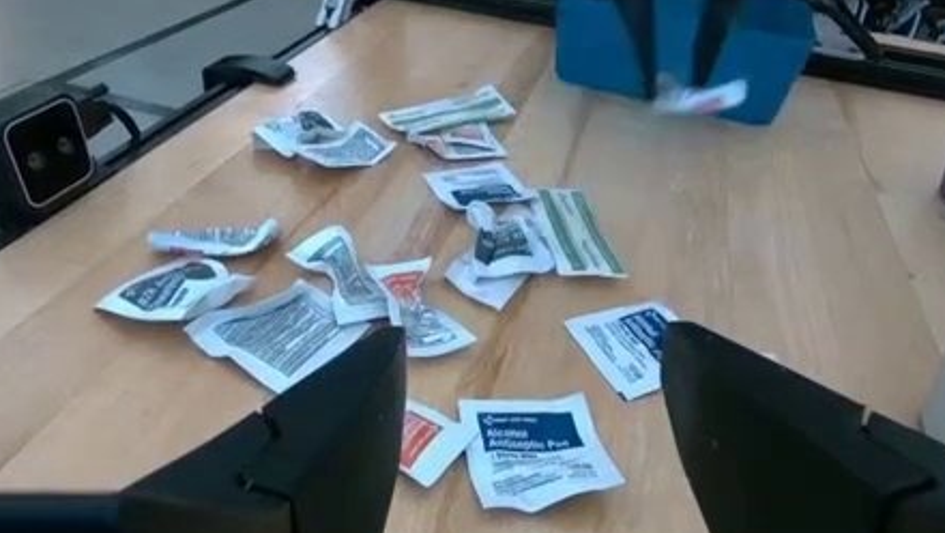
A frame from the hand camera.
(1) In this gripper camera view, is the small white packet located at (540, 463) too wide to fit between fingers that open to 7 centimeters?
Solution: No
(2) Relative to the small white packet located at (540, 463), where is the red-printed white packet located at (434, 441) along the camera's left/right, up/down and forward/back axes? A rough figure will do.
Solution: 4 centimeters left, 1 centimeter up, 0 centimeters forward
